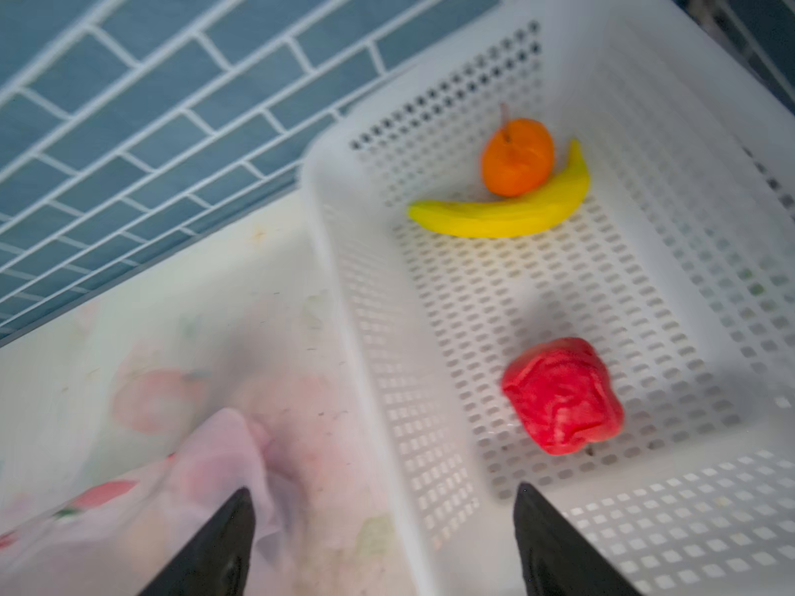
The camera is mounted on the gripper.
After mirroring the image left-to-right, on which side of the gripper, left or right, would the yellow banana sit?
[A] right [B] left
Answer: B
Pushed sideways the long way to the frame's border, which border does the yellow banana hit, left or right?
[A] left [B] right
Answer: A
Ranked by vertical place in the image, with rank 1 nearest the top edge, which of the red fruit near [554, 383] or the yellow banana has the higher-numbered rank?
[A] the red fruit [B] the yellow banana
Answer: A
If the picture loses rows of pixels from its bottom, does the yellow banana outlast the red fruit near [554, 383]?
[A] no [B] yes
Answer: B
